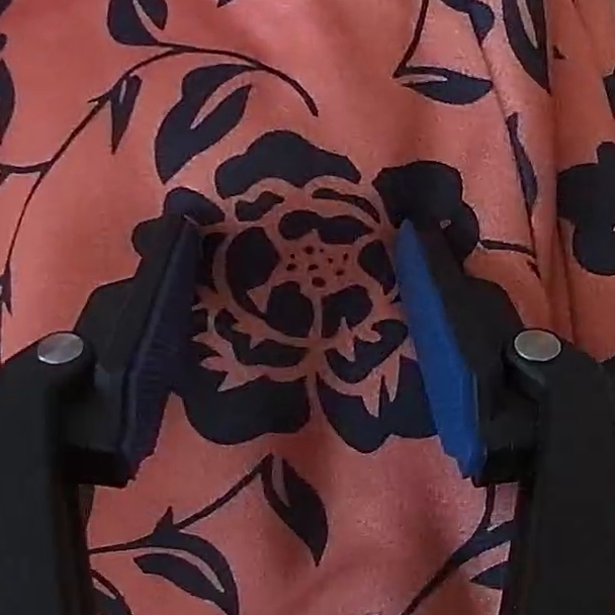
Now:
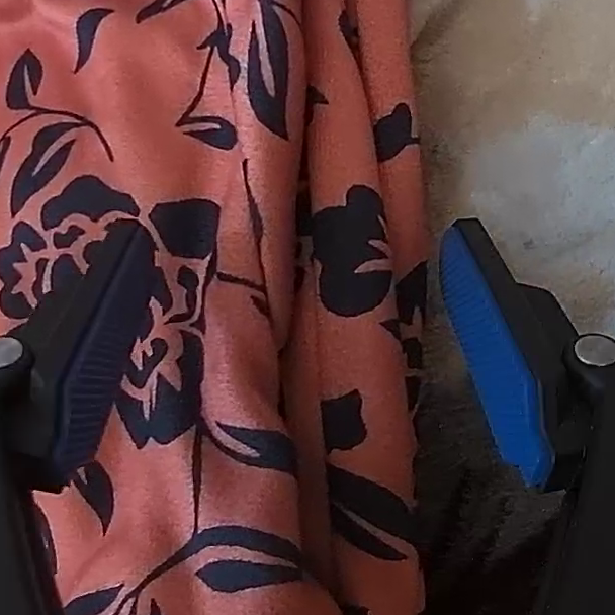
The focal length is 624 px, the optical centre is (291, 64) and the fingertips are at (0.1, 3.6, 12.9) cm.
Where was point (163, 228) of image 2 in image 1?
[389, 195]
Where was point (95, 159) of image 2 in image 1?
[289, 111]
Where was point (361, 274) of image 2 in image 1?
out of view
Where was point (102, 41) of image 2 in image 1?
out of view
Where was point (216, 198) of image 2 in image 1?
[450, 160]
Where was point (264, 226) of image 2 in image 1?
[538, 185]
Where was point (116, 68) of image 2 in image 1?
[309, 4]
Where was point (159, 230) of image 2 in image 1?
[384, 197]
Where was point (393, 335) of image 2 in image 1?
out of view
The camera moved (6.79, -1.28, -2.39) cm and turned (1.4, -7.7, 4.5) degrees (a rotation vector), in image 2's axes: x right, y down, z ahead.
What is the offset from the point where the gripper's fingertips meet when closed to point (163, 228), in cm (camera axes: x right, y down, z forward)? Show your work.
Match in image 1: (389, 195)
Lens distortion: small
Without the rotation = (389, 195) rotated by (-1.4, 7.7, -4.5) degrees = (489, 204)
Shift in x = 489 − 163 = 326 px
Pixels from centre = 489 − 291 = 198 px
Depth = (focal length × move right − pixels from centre × move ahead) ÷ shift = (624 × 6.79 − 198 × (-2.39)) ÷ 326 = (4236.96 − (-473.22)) ÷ 326 = 4710.18 ÷ 326 = 14.4 cm
Right of the camera ≈ -3.1 cm
Down from the camera ≈ 3.9 cm
From the fingertips = (right, down, depth) − fingertips = (-3.1, 3.9, 14.4) − (0.1, 3.6, 12.9) = (-3.2, 0.3, 1.5) cm
Between the fingers? maybe
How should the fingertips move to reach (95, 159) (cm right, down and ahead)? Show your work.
Match in image 1: (289, 111)
Lens distortion: small
Without the rotation = (289, 111) rotated by (-1.4, 7.7, -4.5) degrees = (378, 124)
Shift in x = 378 − 95 = 283 px
Pixels from centre = 378 − 291 = 87 px
Depth = (focal length × move right − pixels from centre × move ahead) ÷ shift = (624 × 6.79 − 87 × (-2.39)) ÷ 283 = (4236.96 − (-207.93)) ÷ 283 = 4444.89 ÷ 283 = 15.7 cm
Right of the camera ≈ -5.2 cm
Down from the camera ≈ 2.5 cm
From the fingertips = (right, down, depth) − fingertips = (-5.2, 2.5, 15.7) − (0.1, 3.6, 12.9) = (-5.3, -1.1, 2.8) cm
Between the fingers? no
